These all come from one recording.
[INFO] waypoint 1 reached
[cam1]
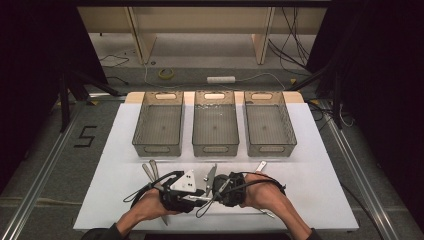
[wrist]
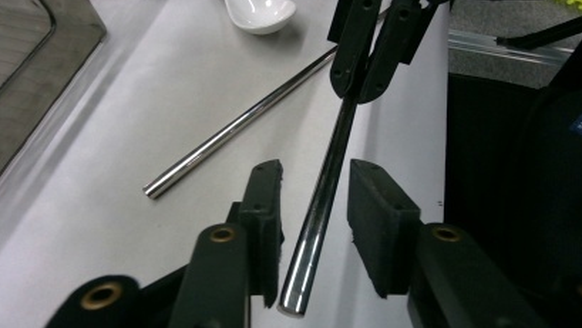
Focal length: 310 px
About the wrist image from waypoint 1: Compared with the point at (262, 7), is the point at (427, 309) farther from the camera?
No.
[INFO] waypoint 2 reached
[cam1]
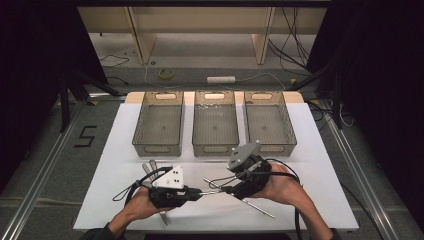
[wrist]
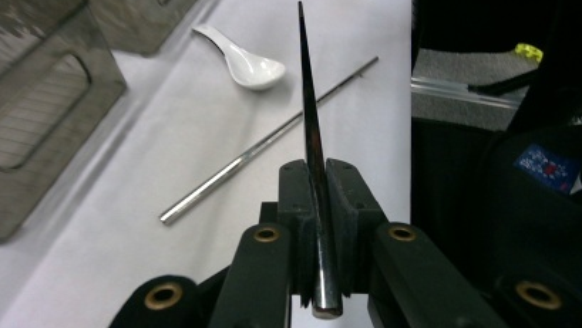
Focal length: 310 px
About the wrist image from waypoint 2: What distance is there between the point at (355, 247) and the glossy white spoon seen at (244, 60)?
Best guess: 23.9 cm.
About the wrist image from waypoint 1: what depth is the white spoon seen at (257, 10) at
Approximately 22.7 cm.
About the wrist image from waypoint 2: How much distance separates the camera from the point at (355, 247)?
It's about 7.6 cm away.
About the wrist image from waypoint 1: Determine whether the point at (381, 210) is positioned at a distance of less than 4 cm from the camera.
No.
